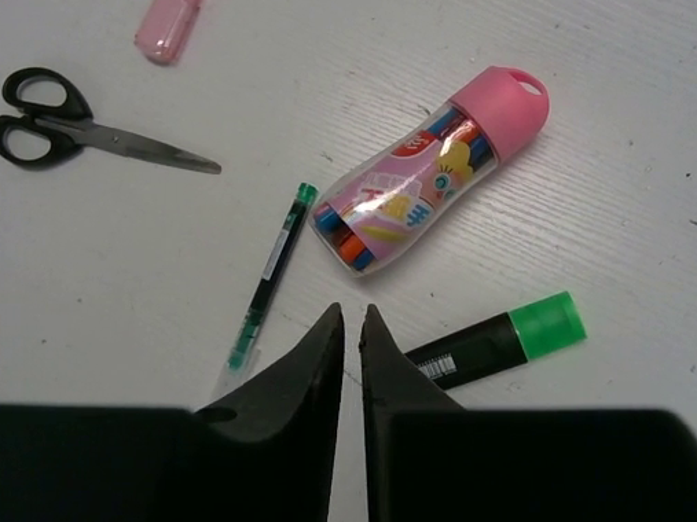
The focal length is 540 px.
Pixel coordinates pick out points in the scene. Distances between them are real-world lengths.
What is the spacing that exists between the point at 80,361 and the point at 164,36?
0.677 feet

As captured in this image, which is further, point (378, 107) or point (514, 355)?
point (378, 107)

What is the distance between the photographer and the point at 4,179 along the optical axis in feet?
1.188

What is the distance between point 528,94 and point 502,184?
2.08 inches

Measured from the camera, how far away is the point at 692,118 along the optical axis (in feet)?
0.879

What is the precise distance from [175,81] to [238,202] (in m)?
0.090

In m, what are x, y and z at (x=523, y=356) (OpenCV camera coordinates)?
(0.088, 0.048, 0.266)

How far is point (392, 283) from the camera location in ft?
0.976

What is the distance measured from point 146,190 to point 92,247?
0.050 m

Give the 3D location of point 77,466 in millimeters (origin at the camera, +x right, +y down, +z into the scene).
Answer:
(-16, 12, 32)

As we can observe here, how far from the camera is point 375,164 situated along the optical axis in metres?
0.267

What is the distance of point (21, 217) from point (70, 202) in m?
0.037

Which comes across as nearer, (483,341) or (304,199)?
(483,341)

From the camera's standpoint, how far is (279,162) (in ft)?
1.046

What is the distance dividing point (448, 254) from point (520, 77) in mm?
99

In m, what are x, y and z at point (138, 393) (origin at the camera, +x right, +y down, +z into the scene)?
(-0.125, 0.079, 0.328)

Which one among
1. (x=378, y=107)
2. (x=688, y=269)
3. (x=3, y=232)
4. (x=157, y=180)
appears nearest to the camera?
(x=688, y=269)

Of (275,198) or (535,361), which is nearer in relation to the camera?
(535,361)

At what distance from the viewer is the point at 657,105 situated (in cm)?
27.2

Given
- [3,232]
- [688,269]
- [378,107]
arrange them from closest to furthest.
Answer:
[688,269] → [378,107] → [3,232]

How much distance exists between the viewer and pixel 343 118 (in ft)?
1.023

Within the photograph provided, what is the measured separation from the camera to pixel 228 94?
330 millimetres

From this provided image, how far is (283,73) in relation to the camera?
323mm
